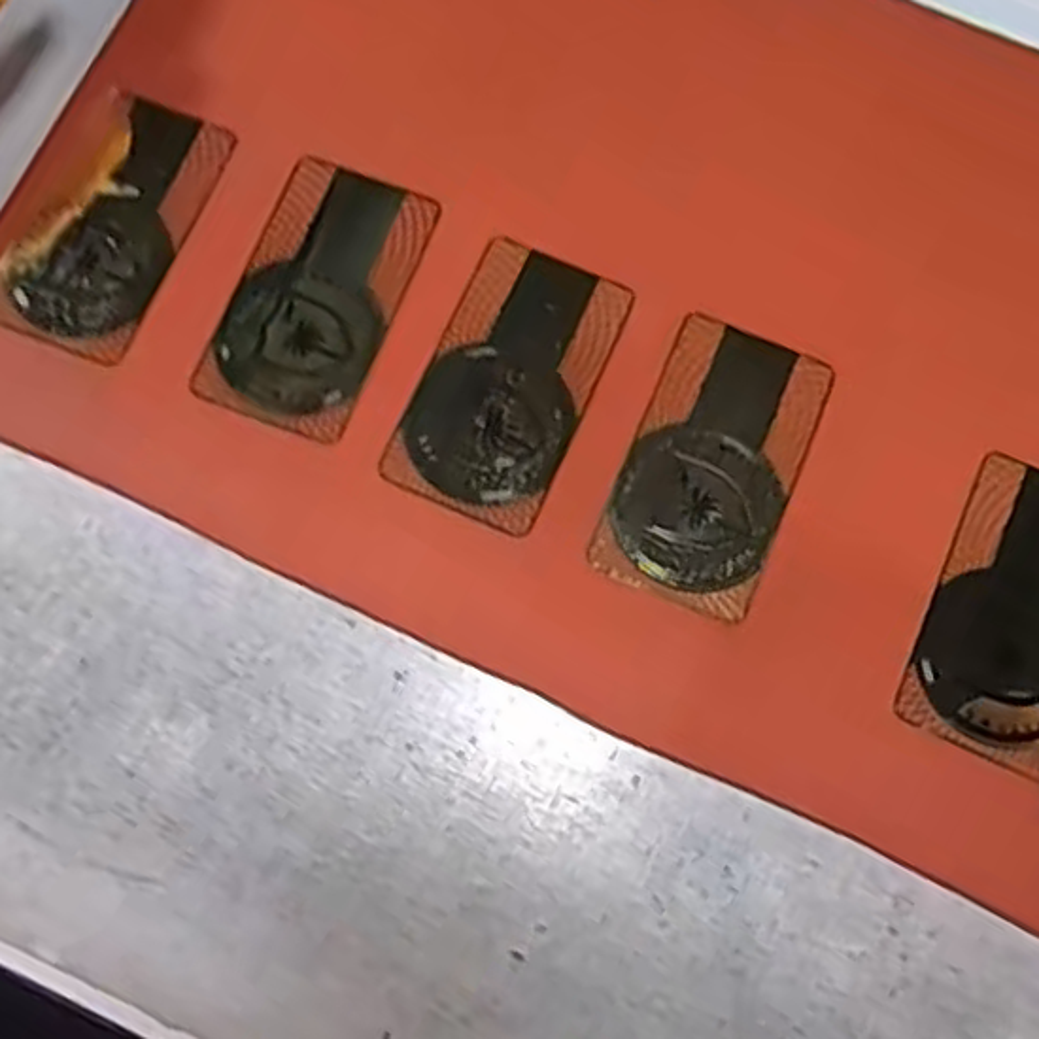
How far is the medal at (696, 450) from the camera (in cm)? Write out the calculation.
Opposite edges: (762, 339), (660, 597)
Physical size: about 8.1 cm
Size in the image = sqrt((762 - 660)^2 + (597 - 339)^2) = 277 px
Focal length: about 1110 px
Depth = focal length * physical size / size in the image = 1110 * 8.1 / 277 = 32.5 cm
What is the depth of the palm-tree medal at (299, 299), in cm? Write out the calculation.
Opposite edges: (369, 176), (260, 421)
Physical size: about 8.1 cm
Size in the image = sqrt((369 - 260)^2 + (421 - 176)^2) = 268 px
Depth = focal length * physical size / size in the image = 1110 * 8.1 / 268 = 33.5 cm
